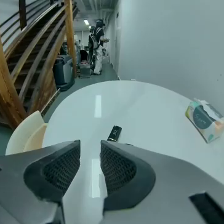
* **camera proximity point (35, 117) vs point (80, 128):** Point (80, 128)
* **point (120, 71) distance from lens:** 213cm
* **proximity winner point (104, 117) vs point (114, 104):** Point (104, 117)
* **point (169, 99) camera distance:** 36cm
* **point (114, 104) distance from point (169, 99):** 23cm
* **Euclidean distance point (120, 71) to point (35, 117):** 215cm
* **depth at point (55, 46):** 121cm
